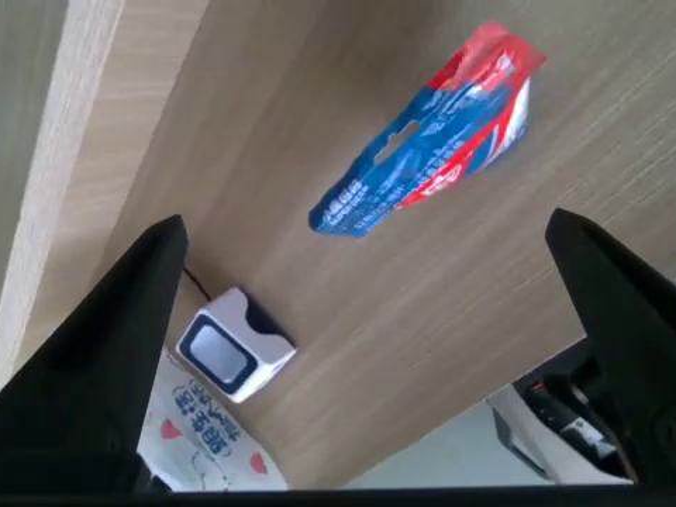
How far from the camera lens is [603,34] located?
33.0 centimetres

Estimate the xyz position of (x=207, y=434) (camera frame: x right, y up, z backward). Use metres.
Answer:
(-0.170, -0.236, -0.597)

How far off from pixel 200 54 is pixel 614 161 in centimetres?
41.1

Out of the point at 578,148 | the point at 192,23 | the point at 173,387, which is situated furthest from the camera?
the point at 173,387

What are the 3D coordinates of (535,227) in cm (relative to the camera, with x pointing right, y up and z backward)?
(16.5, 2.2, -38.7)

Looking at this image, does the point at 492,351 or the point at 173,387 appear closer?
the point at 492,351

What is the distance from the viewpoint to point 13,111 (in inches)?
9.60

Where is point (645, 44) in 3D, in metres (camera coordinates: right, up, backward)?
(0.215, 0.146, -0.322)

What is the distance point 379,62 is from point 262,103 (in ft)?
0.44

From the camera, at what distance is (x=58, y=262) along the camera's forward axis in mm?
615

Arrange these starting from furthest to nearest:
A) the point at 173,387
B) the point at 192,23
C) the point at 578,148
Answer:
the point at 173,387
the point at 192,23
the point at 578,148

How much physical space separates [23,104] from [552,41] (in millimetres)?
352

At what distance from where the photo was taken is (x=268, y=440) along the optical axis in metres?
0.62

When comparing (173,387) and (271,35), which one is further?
(173,387)

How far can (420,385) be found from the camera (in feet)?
1.58

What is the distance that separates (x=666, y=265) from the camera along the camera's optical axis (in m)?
0.35

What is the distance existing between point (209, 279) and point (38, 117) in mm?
371

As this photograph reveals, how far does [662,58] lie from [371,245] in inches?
10.64

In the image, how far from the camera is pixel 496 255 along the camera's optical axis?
0.41m

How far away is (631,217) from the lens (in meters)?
0.35

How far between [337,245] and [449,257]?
117 millimetres

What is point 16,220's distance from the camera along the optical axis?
0.27 meters

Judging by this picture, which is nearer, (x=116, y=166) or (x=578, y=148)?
(x=578, y=148)
